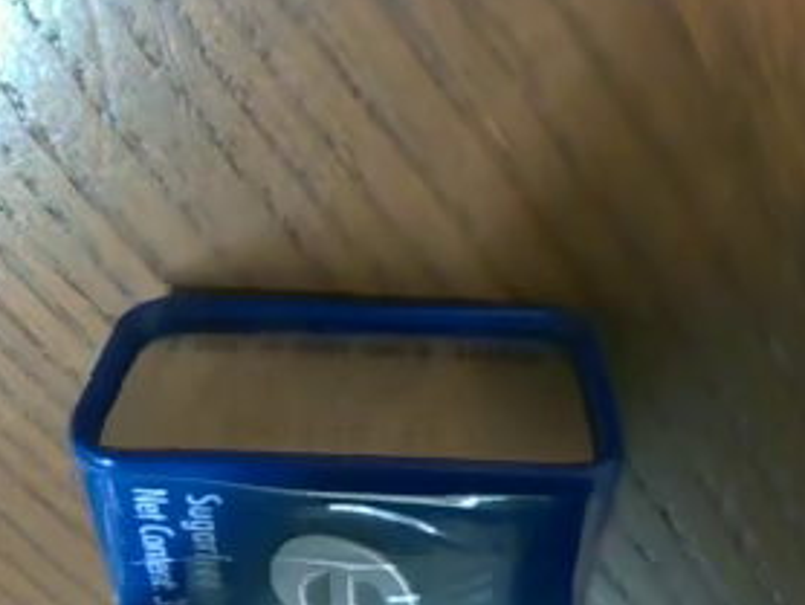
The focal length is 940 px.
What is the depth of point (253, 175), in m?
0.075
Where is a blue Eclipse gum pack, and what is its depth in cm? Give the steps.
Position in the image: (348, 557)
Endpoints: (111, 578), (583, 578)
Size in the image = 583 − 111 = 472 px
Actual size ≈ 3.5 cm
Depth = focal length × actual size ÷ size in the image = 940 × 3.5 ÷ 472 = 7.0 cm
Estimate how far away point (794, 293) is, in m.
0.075
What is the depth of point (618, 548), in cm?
9.5
